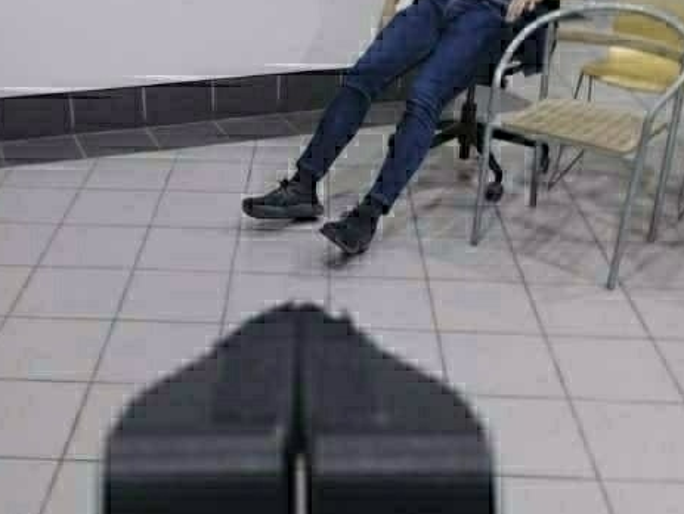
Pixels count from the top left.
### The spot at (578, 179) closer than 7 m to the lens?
yep

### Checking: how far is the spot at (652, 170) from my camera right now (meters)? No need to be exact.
approximately 3.4 m

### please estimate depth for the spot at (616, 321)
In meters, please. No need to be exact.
approximately 2.5 m

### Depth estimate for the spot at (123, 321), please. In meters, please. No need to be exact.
approximately 2.4 m

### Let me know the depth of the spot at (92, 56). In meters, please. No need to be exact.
approximately 3.3 m

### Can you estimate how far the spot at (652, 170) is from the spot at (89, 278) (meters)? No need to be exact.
approximately 1.9 m

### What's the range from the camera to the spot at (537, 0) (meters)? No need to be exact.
approximately 2.7 m

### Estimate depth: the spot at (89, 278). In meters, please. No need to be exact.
approximately 2.6 m

